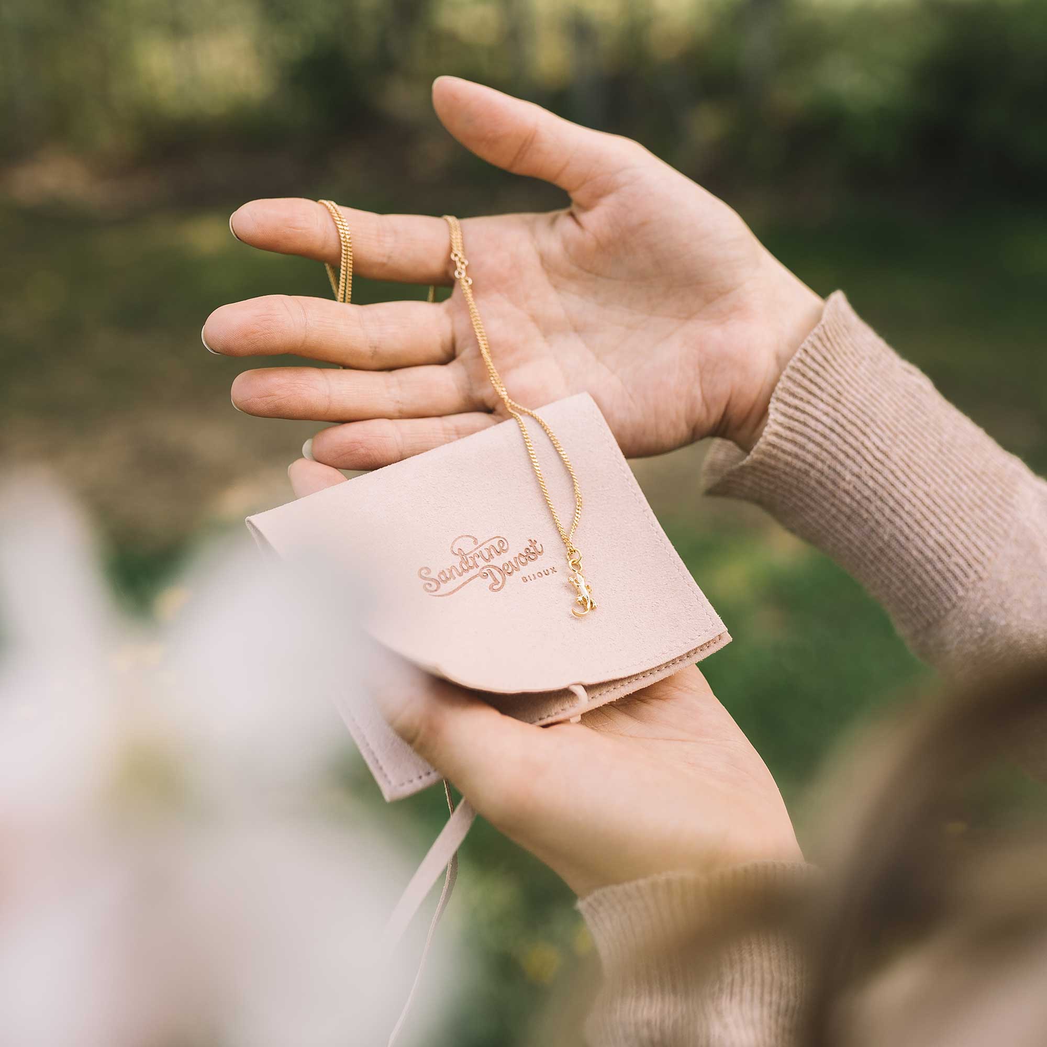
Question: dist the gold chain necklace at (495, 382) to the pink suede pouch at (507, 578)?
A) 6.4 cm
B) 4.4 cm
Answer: A

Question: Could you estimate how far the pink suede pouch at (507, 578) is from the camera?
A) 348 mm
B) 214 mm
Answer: A

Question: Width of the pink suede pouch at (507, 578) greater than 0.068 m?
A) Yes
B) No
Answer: A

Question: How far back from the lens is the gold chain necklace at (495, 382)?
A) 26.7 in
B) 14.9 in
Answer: B

